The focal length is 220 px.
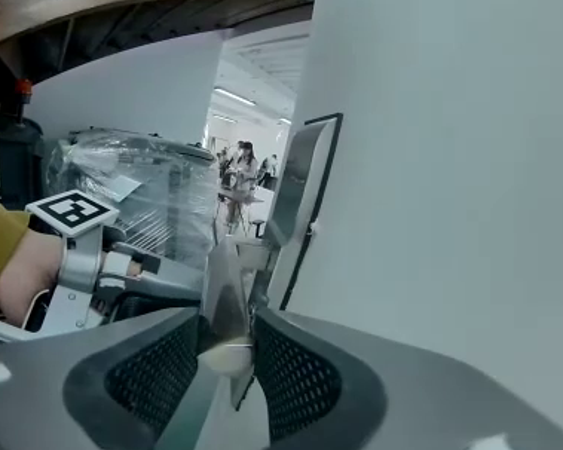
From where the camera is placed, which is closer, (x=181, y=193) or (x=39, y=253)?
(x=39, y=253)

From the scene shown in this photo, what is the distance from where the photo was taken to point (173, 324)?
85 millimetres

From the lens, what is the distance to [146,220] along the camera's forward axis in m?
0.755

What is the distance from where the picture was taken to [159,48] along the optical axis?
145.5 cm

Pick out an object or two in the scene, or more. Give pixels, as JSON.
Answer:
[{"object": "handle", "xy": [226, 284]}]

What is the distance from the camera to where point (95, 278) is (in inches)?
4.86

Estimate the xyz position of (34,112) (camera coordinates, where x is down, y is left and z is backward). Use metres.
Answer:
(-0.795, 1.718, -0.872)

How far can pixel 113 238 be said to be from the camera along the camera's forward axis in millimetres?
169

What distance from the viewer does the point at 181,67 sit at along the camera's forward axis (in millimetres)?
1720

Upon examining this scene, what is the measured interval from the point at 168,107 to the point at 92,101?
2.378 ft

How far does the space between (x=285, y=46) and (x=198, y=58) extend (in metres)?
1.024

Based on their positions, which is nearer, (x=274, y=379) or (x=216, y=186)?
(x=274, y=379)

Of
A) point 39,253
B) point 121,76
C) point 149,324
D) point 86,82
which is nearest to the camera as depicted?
point 149,324

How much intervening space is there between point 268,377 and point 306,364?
3.4 centimetres

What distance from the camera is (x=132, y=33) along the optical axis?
0.922m

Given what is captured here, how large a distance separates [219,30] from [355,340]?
289.2 cm

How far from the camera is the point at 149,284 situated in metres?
0.162

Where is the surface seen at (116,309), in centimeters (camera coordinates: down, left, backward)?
(7.1, 12.6, -14.3)
